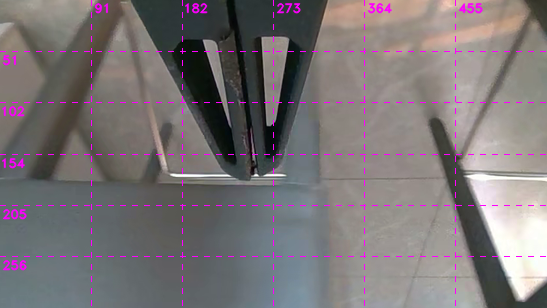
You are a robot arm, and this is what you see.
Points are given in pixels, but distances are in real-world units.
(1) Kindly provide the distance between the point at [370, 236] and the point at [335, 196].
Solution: 26.8 cm
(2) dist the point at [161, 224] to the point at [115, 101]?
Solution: 77.3 cm
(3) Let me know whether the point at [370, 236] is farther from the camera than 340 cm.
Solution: No
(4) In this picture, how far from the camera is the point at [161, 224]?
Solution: 42.8 cm
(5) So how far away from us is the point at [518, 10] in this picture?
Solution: 86.1 cm
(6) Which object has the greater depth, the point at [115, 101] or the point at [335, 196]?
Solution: The point at [335, 196]
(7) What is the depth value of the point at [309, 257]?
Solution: 39.4 cm
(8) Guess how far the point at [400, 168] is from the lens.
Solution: 123.6 cm
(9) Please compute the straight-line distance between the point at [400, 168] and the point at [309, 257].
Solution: 91.0 cm
